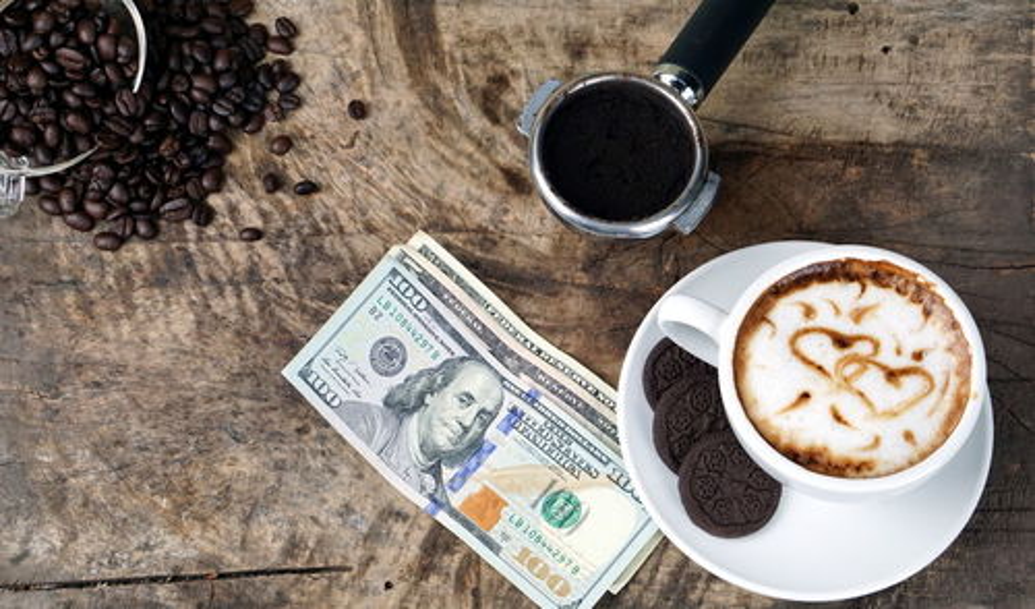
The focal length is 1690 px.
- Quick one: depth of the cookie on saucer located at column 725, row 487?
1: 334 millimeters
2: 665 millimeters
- 2
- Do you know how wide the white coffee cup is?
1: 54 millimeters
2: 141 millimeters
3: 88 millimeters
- 3
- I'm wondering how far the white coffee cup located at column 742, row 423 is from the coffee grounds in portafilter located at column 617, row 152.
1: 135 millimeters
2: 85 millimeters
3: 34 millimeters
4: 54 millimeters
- 1
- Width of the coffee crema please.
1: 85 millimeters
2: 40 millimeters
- 1
